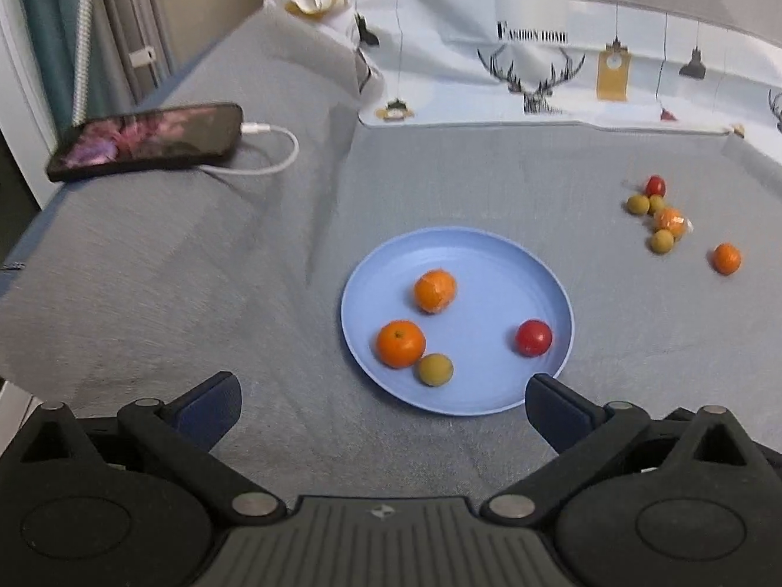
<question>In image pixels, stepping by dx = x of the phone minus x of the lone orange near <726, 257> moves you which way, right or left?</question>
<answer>Left</answer>
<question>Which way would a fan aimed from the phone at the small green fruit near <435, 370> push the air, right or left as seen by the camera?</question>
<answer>Right</answer>
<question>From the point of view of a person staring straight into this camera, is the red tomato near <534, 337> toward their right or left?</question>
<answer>Left</answer>
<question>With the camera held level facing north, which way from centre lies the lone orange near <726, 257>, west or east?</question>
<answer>East</answer>
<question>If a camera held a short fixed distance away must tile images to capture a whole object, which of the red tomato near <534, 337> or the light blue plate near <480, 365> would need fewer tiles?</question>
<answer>The red tomato</answer>
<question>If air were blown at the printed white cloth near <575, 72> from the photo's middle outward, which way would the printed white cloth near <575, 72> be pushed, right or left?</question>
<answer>Right</answer>
